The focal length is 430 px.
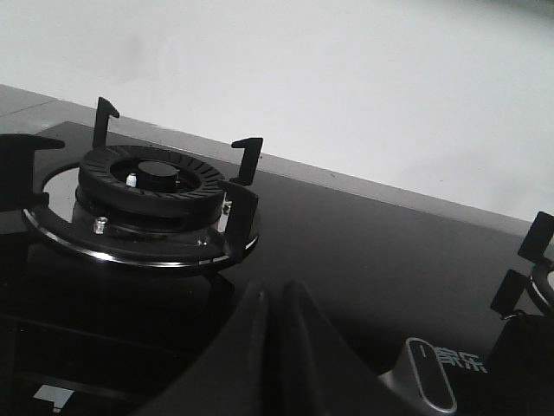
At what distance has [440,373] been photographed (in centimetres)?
19.0

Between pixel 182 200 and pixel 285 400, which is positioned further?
pixel 182 200

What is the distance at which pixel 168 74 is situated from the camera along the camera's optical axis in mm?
575

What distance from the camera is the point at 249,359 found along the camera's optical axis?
76mm

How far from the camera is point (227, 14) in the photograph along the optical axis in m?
0.55

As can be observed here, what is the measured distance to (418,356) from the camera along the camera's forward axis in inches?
7.74

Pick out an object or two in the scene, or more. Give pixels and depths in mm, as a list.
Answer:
- silver dial [425,386]: 179 mm

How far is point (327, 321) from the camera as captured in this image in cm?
9.0

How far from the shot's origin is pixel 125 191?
29.0 cm

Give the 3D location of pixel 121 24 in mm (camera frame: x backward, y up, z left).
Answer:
(-556, 214, 201)

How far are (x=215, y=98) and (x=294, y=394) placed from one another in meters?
0.53

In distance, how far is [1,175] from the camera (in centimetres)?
26.1

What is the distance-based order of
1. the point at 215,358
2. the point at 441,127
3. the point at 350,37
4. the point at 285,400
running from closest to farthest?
the point at 215,358 → the point at 285,400 → the point at 350,37 → the point at 441,127

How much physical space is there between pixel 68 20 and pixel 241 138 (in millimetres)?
265

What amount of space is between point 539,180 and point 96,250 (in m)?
0.60

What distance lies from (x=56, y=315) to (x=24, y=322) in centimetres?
1.4

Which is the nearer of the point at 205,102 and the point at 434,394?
the point at 434,394

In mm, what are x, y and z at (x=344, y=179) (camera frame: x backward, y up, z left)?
(-589, 15, -92)
